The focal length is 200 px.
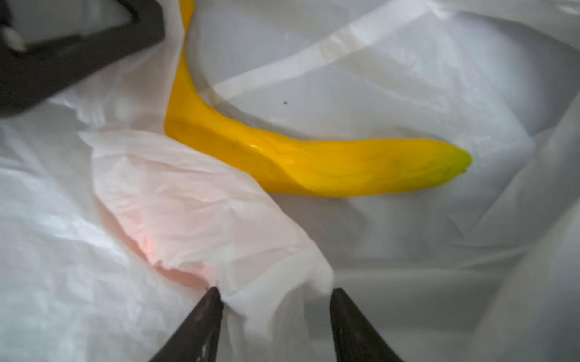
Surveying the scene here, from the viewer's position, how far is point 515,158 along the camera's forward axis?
0.369ft

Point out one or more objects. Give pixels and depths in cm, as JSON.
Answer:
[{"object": "yellow banana", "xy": [313, 163], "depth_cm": 11.8}]

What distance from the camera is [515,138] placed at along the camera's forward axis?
0.369 feet

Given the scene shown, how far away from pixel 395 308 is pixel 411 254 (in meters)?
0.031

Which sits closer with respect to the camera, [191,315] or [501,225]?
[191,315]

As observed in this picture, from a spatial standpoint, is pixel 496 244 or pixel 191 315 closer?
pixel 191 315

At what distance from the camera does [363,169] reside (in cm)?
11.6

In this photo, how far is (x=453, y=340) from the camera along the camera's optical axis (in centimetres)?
11.5

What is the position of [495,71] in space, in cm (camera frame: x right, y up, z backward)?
(12.2, 5.8, -11.4)

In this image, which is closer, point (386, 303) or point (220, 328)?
point (220, 328)

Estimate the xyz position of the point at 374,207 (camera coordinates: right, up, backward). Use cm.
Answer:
(5.7, -1.5, -12.0)

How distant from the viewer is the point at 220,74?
13.0cm

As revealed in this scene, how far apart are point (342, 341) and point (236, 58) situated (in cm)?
15.1

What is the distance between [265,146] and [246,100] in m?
0.032

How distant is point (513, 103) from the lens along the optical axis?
11.3 cm

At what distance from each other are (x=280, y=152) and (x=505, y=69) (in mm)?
134

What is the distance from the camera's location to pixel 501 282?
4.46 inches

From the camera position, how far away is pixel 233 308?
3.37 inches
